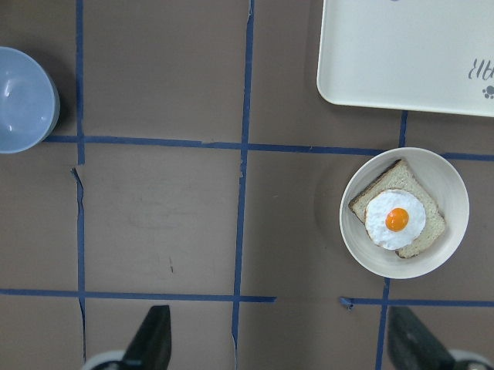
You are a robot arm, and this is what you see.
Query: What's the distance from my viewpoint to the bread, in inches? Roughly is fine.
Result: 21 in
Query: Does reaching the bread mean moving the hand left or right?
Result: right
